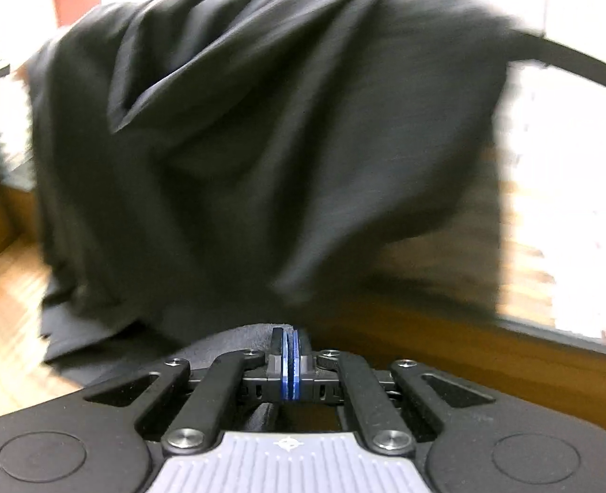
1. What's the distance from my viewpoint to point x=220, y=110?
approximately 7.1in
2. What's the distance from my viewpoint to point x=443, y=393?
approximately 3.0in
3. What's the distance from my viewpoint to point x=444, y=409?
approximately 2.5in
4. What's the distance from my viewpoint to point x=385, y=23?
approximately 5.4in
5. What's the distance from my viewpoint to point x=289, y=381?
approximately 3.7in
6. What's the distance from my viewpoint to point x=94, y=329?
approximately 13.6in
